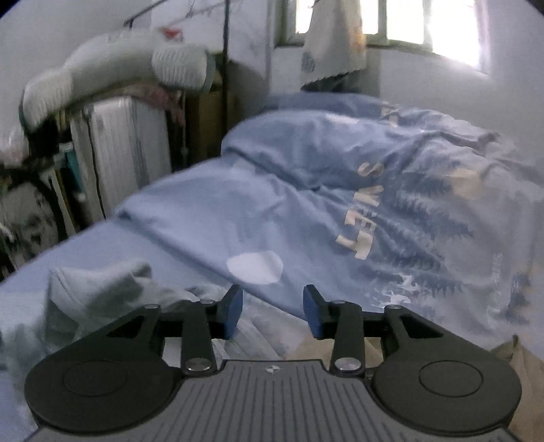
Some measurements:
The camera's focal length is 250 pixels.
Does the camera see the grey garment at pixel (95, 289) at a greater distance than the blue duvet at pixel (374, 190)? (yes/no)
No.
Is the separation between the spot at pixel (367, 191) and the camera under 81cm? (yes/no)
Yes.
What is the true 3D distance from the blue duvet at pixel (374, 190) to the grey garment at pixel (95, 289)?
52.5cm
